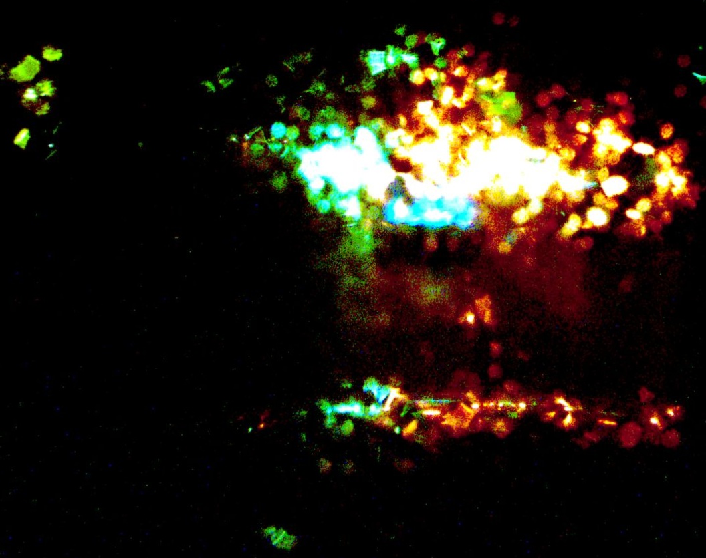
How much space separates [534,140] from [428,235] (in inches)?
1831

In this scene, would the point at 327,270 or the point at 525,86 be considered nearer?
the point at 327,270

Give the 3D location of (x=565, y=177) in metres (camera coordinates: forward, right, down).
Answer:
(10.36, 3.54, -1.59)

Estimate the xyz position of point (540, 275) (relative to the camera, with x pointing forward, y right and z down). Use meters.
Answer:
(7.61, 2.24, 0.00)

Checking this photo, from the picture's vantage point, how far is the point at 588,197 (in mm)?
10280

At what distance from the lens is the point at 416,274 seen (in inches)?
311

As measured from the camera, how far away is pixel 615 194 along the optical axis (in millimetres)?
10202

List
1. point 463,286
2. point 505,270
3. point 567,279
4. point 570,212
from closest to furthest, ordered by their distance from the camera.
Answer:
point 567,279, point 505,270, point 463,286, point 570,212

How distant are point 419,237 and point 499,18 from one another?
4689 cm

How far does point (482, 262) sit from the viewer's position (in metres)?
9.46

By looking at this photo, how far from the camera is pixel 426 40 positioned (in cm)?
2755

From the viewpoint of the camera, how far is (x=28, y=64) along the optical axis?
958 inches

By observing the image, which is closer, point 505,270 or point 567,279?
point 567,279

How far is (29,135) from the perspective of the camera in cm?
4465

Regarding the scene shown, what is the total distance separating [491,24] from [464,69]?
4413mm

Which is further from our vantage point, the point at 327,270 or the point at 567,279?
the point at 327,270

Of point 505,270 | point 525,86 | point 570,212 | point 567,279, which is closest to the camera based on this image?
point 567,279

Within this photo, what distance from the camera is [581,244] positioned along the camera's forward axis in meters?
10.1

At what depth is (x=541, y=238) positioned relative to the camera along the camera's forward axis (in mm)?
10438

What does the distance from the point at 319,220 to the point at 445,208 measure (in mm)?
5222

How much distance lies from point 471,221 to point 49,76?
25947 millimetres

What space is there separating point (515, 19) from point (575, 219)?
45637 mm

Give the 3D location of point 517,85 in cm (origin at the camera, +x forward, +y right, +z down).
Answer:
(5194, 1390, -1586)
